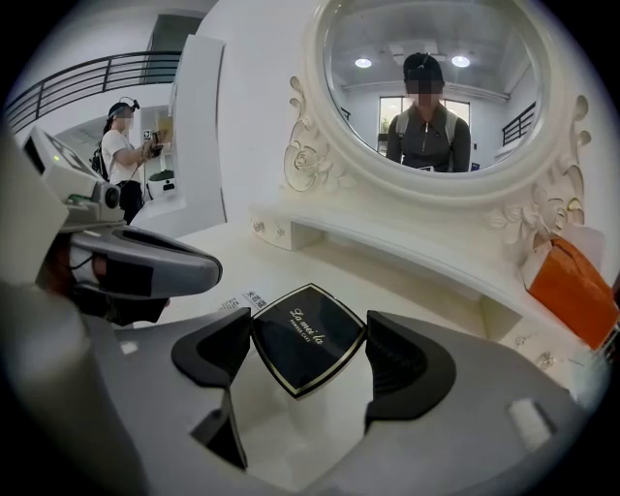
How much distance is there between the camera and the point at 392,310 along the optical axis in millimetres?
181

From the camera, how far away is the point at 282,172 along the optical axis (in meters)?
0.391

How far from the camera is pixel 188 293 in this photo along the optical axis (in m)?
0.080

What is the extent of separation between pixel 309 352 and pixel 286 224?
0.752 feet

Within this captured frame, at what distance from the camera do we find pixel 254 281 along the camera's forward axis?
0.738 feet

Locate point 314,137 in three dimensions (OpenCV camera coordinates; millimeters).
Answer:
(13, -243, 291)

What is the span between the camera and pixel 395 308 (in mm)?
184

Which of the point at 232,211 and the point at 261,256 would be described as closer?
the point at 261,256

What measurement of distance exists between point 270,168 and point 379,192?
39.3 centimetres

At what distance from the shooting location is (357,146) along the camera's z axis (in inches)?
9.13

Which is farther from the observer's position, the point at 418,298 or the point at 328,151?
the point at 328,151

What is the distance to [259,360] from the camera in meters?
0.121

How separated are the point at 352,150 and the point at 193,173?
929 mm

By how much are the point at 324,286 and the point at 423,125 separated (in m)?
0.327

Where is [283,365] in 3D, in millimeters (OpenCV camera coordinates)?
(-18, 84, 84)

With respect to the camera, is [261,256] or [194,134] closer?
[261,256]

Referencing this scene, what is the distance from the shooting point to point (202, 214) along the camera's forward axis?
82.0 centimetres

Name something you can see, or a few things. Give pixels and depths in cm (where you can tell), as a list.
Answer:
- orange box [572, 292]
- table [234, 264]: 25.9 cm
- mirror [436, 86]
- compact [307, 335]: 9.9 cm
